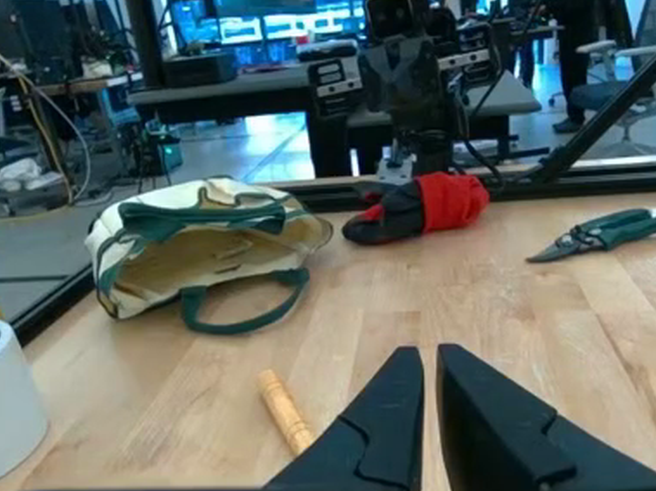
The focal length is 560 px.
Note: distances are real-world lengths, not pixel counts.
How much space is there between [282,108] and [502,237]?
0.600m

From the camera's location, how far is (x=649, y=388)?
0.337m

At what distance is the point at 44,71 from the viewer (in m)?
4.377

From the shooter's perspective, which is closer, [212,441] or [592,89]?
[212,441]

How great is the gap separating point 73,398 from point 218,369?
10.6 cm

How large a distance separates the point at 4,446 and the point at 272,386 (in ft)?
0.545

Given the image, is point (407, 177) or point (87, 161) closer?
point (407, 177)

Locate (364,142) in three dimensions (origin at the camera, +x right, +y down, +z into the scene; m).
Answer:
(0.071, -0.194, 1.068)

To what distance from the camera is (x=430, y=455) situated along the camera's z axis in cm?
31.2

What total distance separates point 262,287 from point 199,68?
683 mm

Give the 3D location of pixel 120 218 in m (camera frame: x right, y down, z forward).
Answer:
(-0.186, -0.024, 0.522)

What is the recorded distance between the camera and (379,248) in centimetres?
61.9

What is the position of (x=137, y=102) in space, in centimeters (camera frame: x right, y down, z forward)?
(-36.2, -27.3, 111.2)

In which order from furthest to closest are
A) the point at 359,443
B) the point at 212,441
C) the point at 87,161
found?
the point at 87,161 > the point at 212,441 > the point at 359,443

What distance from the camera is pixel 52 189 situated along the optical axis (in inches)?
172.44

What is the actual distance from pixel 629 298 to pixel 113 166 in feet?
15.648

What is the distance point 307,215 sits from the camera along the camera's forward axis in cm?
56.1

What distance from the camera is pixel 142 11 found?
3.629 ft

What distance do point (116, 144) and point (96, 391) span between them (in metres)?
4.625

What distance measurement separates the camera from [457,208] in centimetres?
62.4

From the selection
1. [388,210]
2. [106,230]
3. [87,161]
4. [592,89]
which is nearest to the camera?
[106,230]

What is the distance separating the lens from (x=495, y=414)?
0.239 feet

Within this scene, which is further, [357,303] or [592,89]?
[592,89]
